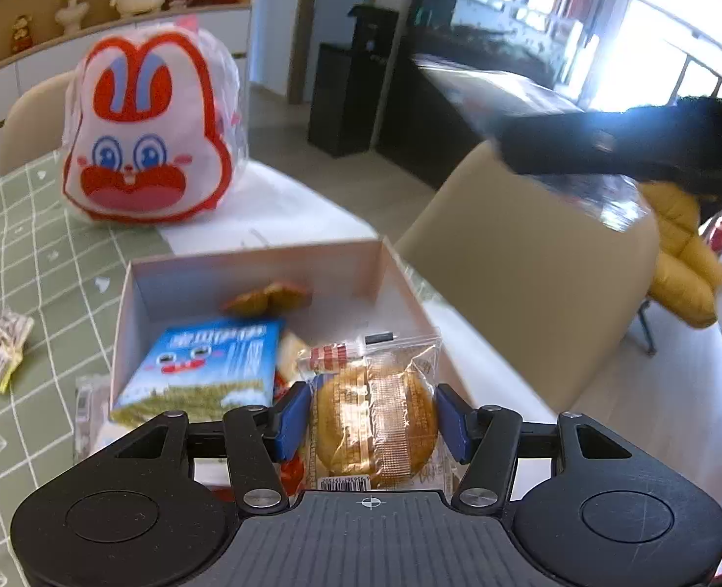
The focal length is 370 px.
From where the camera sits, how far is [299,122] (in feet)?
8.326

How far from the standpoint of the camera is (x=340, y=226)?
1.209 ft

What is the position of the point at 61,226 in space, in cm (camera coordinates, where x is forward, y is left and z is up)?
(32.3, 35.7, 8.3)

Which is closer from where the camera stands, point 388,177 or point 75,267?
point 75,267

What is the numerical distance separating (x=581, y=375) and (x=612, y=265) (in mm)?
179

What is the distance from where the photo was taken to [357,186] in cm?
202.2

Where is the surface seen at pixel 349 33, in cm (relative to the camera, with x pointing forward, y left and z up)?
(223.8, 9.9, 193.9)

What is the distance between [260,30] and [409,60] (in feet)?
5.618

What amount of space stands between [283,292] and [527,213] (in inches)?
17.67

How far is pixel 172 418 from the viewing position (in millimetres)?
87

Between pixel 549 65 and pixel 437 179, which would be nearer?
pixel 549 65

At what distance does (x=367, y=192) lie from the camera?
2000 millimetres

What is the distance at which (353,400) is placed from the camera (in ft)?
0.432

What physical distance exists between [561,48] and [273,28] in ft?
7.640

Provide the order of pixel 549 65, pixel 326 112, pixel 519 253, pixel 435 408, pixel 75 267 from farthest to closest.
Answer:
pixel 326 112
pixel 549 65
pixel 519 253
pixel 75 267
pixel 435 408

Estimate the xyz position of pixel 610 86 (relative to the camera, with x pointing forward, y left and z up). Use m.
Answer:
(2.042, -1.951, 1.658)

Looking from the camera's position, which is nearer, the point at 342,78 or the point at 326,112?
the point at 342,78

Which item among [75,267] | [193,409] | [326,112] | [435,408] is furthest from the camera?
[326,112]

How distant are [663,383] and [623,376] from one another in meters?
0.355

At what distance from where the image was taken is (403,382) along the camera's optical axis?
0.445ft

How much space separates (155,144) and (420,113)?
6.608ft

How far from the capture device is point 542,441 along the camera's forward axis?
0.084 m

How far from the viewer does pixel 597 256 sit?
0.467 metres
